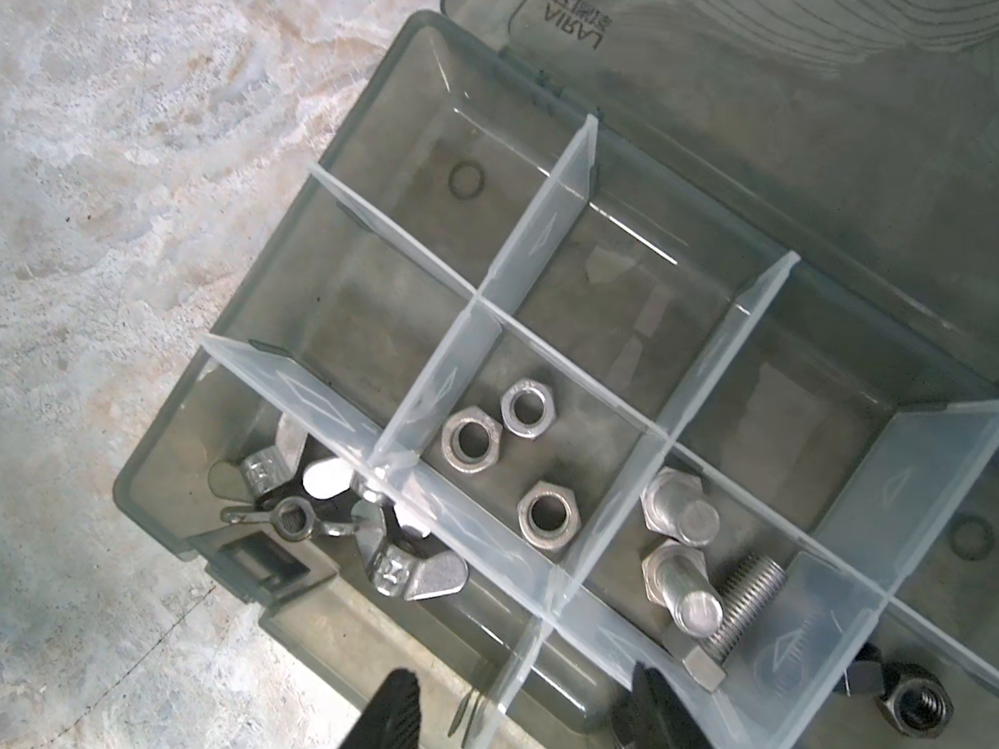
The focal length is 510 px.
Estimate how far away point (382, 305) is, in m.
0.22
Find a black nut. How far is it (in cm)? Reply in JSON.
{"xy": [918, 707], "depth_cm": 18.8}
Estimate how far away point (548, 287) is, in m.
0.21
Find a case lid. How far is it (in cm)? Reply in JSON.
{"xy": [963, 122], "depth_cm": 20.2}
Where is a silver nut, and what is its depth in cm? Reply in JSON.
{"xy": [472, 432], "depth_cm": 21.5}
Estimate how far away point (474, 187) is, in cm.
22.0
